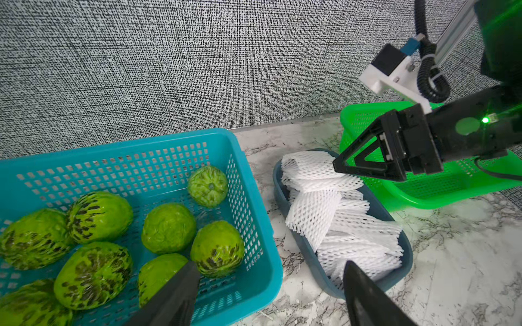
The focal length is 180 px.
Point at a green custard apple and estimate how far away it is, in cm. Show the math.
Position in the image: (93, 277)
Edge pixels: (70, 257), (117, 294)
Size in pixels = √((117 - 70)² + (294 - 257)²) = 60 px
Real size ≈ 6.7 cm
Depth = focal length × real size / size in pixels = 180 × 6.7 / 60 = 20.1 cm
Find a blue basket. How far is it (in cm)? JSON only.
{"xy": [144, 170], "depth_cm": 30.8}
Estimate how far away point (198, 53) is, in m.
0.358
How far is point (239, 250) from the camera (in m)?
0.252
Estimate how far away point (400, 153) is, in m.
0.177
